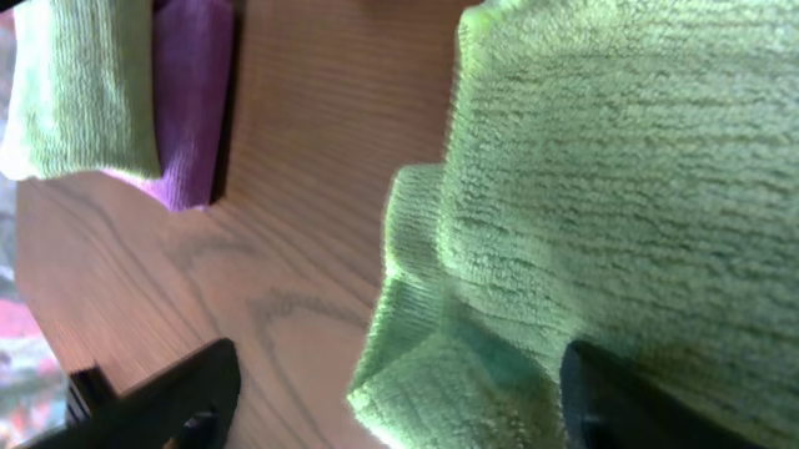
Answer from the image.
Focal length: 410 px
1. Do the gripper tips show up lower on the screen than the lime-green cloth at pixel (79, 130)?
yes
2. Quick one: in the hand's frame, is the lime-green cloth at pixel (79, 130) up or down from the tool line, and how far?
3.3 cm up
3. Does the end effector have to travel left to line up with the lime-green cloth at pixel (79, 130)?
yes
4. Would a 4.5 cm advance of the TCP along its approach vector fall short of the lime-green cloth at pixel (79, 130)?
yes
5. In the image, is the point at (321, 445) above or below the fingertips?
below
